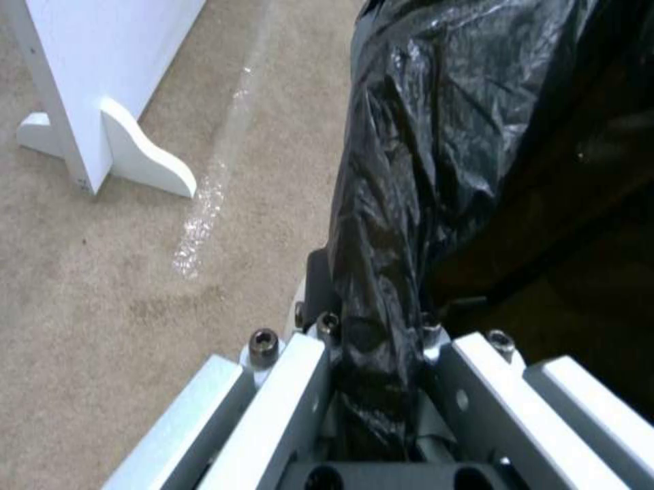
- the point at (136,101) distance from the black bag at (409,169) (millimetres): 655
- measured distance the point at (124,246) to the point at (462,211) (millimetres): 553
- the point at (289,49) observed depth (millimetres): 894
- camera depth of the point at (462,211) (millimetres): 109
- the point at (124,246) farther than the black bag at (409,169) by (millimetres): 418
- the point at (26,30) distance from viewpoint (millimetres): 370
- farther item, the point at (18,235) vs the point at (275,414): point at (18,235)
